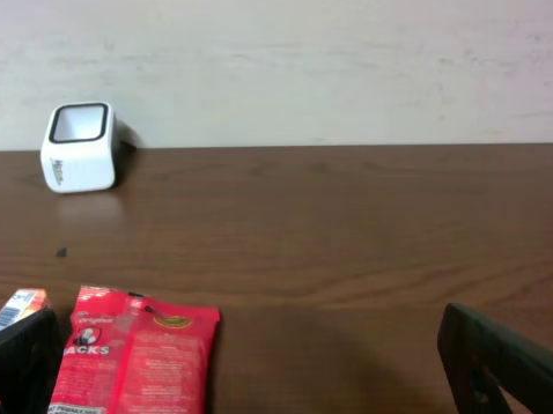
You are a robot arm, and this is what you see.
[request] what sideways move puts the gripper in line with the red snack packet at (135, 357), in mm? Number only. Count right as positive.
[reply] -69
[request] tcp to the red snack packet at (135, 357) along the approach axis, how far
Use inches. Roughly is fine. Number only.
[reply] 4
